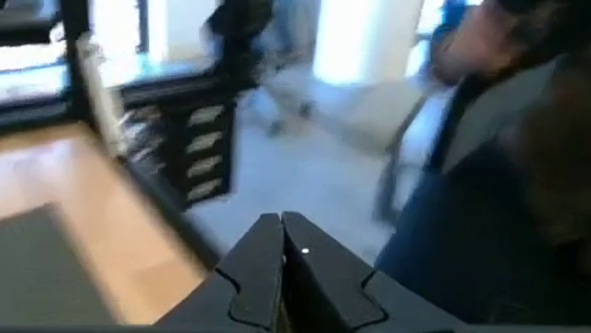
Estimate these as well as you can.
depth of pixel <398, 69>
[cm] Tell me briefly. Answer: Close to 366.5 cm.
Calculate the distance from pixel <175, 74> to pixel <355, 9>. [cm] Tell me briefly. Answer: approx 286.8 cm
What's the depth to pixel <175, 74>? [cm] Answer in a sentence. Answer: That's 74.8 cm.
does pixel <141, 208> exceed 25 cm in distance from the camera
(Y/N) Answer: Y.
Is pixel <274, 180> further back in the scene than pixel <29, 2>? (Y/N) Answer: Y.
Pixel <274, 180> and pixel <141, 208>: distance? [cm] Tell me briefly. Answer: roughly 199.4 cm
